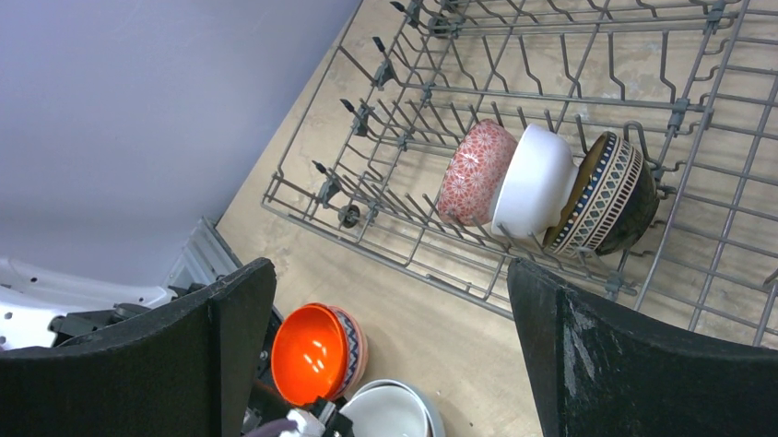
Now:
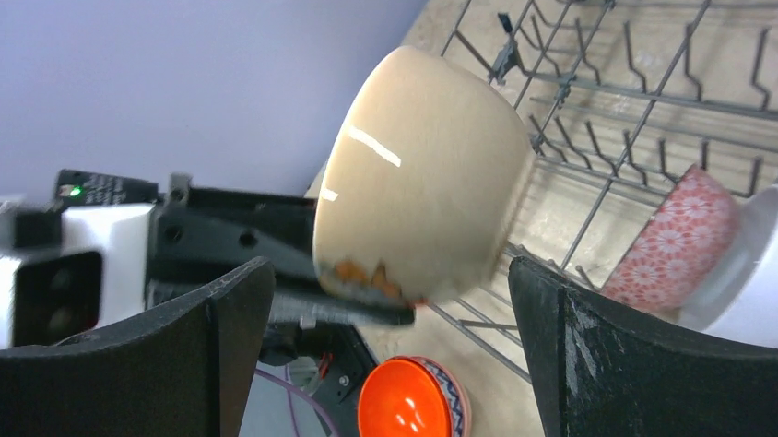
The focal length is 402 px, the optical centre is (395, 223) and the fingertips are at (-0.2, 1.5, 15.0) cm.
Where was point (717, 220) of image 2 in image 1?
[498, 146]
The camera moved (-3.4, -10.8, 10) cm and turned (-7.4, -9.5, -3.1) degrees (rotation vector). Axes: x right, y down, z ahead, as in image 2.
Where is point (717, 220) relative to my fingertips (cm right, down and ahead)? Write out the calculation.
In image 1: (498, 146)
Lens distortion: small
With the camera's turn undone = (498, 146) rotated by (7.4, 9.5, 3.1) degrees = (584, 92)
Parallax in x = 584 - 717 = -133 px
Pixels from centre = 584 - 395 = 189 px
Depth = (focal length * move right - pixels from centre * move ahead) / parallax = (402 * (-3.4) - 189 * 10) / (-133) = (-1366.8 - 1890) / (-133) = -3256.8 / (-133) = 24.5 cm
Right of the camera ≈ 19.9 cm
Down from the camera ≈ -0.2 cm
From the fingertips = (right, down, depth) - fingertips = (19.9, -0.2, 24.5) - (-0.2, 1.5, 15.0) = (20.1, -1.7, 9.5) cm
Between the fingers? no
